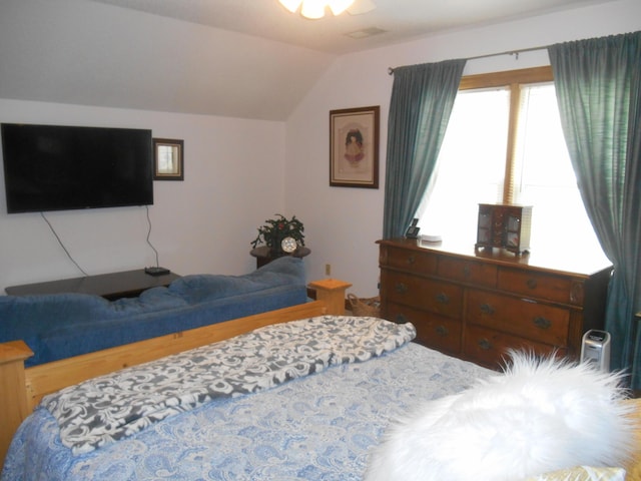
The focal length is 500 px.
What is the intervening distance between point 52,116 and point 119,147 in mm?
553

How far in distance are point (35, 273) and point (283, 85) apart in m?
2.85

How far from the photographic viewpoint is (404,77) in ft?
13.9

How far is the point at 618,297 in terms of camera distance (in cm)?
307

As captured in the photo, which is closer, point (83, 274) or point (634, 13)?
point (634, 13)

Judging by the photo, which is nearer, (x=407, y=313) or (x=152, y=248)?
(x=407, y=313)

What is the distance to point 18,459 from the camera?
1650mm

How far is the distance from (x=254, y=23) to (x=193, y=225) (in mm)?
2114

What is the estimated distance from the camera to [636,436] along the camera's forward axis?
118 cm

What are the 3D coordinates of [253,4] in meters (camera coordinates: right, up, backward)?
(-0.44, 1.55, -3.27)

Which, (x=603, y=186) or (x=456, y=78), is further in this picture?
(x=456, y=78)

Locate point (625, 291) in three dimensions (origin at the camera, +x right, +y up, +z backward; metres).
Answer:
(1.88, -0.31, -3.07)

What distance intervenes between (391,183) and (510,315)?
1.67 meters

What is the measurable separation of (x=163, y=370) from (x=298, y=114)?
162 inches

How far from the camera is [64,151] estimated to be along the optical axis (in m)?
4.03

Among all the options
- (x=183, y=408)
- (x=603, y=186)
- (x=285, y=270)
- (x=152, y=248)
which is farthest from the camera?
(x=152, y=248)

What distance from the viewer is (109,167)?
430 centimetres

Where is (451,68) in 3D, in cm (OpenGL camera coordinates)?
(103, 135, -392)

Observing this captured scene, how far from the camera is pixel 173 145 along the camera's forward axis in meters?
4.78

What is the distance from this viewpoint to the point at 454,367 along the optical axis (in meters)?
2.00

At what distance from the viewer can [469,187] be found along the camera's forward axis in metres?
4.10

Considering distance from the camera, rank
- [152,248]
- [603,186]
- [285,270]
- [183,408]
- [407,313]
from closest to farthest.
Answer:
[183,408] < [285,270] < [603,186] < [407,313] < [152,248]

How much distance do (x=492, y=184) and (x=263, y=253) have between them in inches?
89.4
